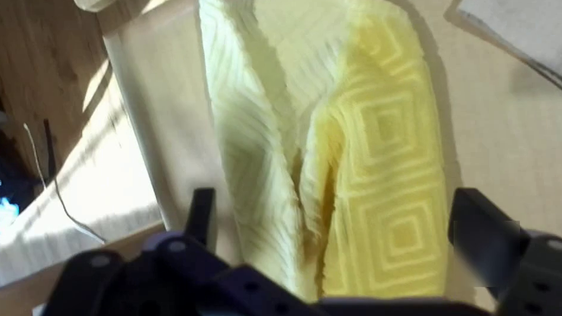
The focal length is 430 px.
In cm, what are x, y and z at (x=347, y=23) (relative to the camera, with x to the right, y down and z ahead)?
(5.2, -10.5, 34.4)

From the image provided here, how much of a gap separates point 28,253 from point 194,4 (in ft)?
5.207

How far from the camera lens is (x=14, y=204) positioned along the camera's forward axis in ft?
4.943

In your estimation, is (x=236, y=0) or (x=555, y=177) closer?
(x=555, y=177)

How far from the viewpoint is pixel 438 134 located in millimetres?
321

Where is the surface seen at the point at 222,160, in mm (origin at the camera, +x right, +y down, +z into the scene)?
(-51, 2, 374)

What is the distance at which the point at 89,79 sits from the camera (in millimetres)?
1380

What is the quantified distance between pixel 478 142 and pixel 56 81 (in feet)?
4.717

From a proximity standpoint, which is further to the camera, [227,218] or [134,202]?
[134,202]

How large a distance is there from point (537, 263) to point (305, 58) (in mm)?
277

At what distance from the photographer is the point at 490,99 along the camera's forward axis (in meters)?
0.321

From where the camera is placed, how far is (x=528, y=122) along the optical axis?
0.316 meters

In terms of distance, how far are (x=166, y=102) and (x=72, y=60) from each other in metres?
1.169

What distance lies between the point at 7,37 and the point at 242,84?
58.00 inches

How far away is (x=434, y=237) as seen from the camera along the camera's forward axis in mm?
314

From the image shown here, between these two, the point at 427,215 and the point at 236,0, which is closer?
the point at 427,215

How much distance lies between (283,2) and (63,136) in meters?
1.325

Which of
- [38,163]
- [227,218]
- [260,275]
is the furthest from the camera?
[38,163]

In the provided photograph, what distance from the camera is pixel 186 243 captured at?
0.116m

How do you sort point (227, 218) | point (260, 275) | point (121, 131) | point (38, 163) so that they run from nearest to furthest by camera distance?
1. point (260, 275)
2. point (227, 218)
3. point (121, 131)
4. point (38, 163)

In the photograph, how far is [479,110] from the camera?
32.5 centimetres

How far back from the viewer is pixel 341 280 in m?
0.322

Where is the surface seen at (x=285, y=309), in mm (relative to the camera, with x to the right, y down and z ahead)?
(1, 30, 85)
